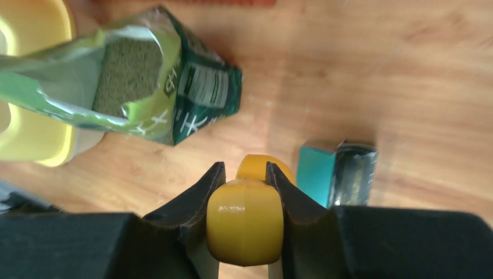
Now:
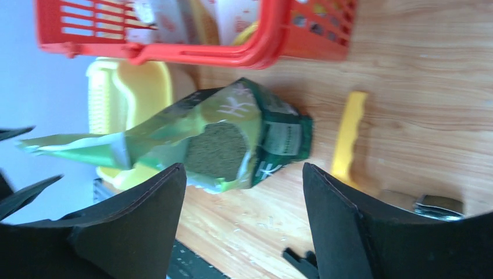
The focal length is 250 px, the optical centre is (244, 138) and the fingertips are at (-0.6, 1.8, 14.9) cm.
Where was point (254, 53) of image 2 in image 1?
out of view
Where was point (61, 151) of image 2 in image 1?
out of view
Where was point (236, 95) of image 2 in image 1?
[151, 18]
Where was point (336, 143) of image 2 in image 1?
[265, 95]
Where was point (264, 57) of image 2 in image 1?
out of view
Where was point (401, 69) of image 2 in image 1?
[325, 16]
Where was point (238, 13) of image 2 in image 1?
out of view
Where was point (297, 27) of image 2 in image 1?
out of view
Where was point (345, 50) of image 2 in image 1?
out of view
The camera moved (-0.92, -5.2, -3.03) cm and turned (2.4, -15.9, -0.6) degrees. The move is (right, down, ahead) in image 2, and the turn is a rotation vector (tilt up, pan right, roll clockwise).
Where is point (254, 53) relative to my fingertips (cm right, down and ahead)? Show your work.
Same point in image 1: out of view, so can't triangulate
Depth ≈ 14.2 cm
Right of the camera = (x − centre x) × depth / focal length = (254 − 244) × 14.2 / 250 = 0.6 cm
Down from the camera = (y − centre y) × depth / focal length = (53 − 138) × 14.2 / 250 = -4.8 cm
From the fingertips = (right, down, depth) − fingertips = (0.6, -4.8, 14.2) − (-0.6, 1.8, 14.9) = (1.2, -6.6, -0.7) cm
If I closed now, would that point be between the fingertips? no
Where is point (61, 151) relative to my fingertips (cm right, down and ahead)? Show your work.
Same point in image 1: out of view, so can't triangulate
Depth ≈ 20.2 cm
Right of the camera = (x − centre x) × depth / focal length = (61 − 244) × 20.2 / 250 = -14.8 cm
Down from the camera = (y − centre y) × depth / focal length = (151 − 138) × 20.2 / 250 = 1.1 cm
From the fingertips = (right, down, depth) − fingertips = (-14.8, 1.1, 20.2) − (-0.6, 1.8, 14.9) = (-14.2, -0.7, 5.3) cm
If I closed now, would that point be between the fingertips? no
